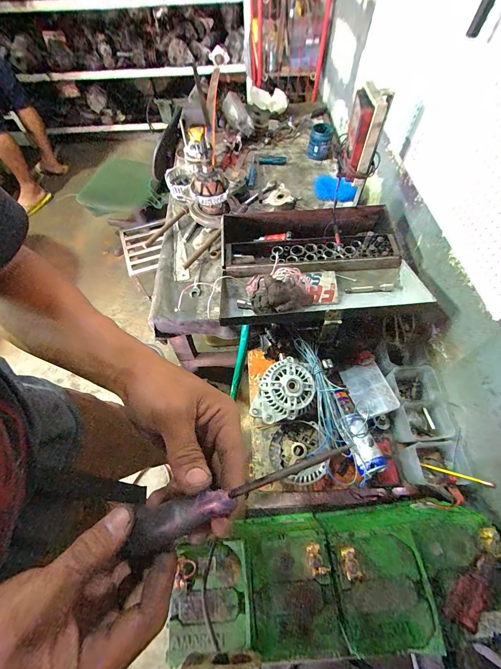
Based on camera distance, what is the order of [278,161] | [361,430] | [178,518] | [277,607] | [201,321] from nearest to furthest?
1. [178,518]
2. [277,607]
3. [361,430]
4. [201,321]
5. [278,161]

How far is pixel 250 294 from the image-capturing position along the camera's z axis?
71.0 cm

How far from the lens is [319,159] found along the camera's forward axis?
1205 mm

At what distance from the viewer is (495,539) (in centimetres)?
48.9

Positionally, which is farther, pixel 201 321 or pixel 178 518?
pixel 201 321

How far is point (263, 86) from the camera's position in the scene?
60.25 inches

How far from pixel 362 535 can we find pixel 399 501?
0.23m

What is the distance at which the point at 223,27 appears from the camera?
1.84 m

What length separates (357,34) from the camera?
1.07 metres

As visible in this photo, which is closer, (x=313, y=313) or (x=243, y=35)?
(x=313, y=313)

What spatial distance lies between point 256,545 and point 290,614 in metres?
0.11

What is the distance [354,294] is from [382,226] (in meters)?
0.22

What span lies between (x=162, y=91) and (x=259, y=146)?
57.42 inches

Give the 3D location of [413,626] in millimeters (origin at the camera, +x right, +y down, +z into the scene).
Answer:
(271, 488, 472)

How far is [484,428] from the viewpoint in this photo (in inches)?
22.83

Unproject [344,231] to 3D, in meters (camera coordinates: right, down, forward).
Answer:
(0.271, -0.297, 0.816)

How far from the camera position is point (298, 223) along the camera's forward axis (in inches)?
33.75

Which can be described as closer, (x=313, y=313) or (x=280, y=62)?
(x=313, y=313)

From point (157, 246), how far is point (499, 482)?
1490 millimetres

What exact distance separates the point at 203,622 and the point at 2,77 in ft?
9.77

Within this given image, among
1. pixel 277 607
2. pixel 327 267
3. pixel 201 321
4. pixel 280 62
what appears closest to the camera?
pixel 277 607

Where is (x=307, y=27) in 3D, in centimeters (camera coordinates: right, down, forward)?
(24.5, -132.8, 122.5)

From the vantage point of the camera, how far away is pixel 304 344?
72.9 cm
